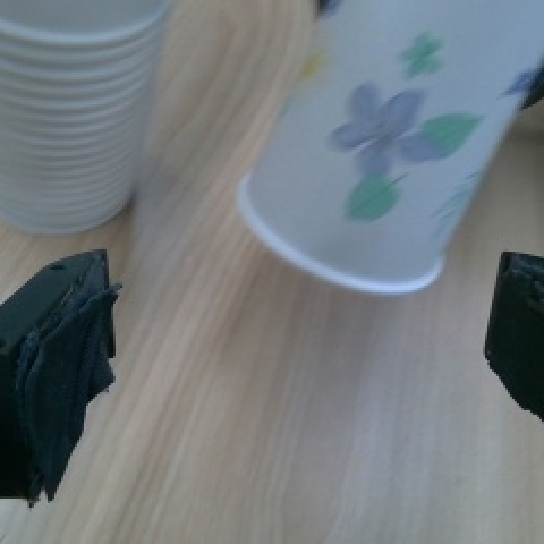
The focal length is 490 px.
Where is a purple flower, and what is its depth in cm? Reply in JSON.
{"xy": [379, 125], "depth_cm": 12.4}
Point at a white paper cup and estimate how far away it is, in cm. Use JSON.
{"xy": [420, 71], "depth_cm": 11.6}
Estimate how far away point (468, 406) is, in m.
0.226
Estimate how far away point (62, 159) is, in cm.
16.7
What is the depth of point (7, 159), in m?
0.167
